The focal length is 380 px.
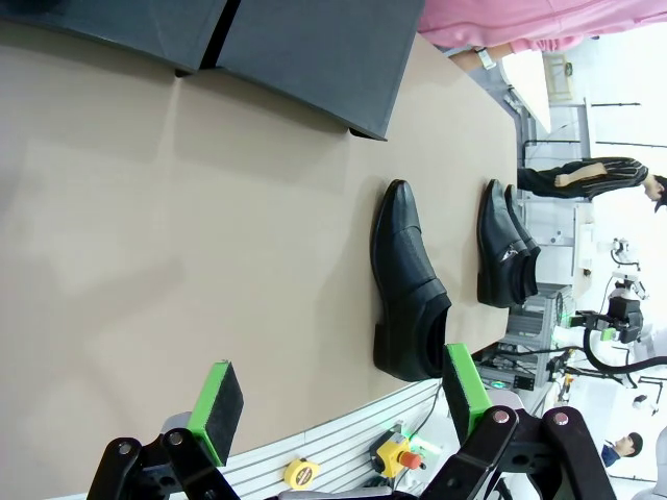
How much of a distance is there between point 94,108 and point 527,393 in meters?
3.049

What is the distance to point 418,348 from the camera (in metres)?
0.461

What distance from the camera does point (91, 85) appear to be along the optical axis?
236 millimetres

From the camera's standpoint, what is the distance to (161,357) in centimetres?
30.3

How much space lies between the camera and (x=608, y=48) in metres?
3.121

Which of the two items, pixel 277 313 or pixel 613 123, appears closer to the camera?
pixel 277 313

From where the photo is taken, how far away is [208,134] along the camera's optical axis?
1.053 ft

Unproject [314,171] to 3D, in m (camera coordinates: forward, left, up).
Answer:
(0.418, 0.024, 0.095)

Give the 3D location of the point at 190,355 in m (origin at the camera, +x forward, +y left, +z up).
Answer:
(0.324, 0.134, -0.091)

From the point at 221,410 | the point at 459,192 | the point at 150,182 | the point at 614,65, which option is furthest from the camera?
the point at 614,65

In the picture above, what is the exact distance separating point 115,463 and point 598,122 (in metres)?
4.682

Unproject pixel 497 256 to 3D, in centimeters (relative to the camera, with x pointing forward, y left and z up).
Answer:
(72.6, -33.1, -0.1)

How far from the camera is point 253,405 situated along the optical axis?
0.379m

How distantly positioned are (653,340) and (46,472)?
106.1cm

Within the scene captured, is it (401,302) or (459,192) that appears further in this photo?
(459,192)

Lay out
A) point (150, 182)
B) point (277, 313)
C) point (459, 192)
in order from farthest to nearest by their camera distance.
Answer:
point (459, 192) > point (277, 313) > point (150, 182)

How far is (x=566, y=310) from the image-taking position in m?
2.514

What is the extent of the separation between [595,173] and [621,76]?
1.811 meters

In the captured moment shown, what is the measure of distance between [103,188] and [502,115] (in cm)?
90.5

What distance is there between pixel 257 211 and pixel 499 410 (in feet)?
1.025

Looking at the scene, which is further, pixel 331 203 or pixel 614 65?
pixel 614 65

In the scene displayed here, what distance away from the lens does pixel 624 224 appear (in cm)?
296.1

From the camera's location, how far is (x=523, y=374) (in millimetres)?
2552
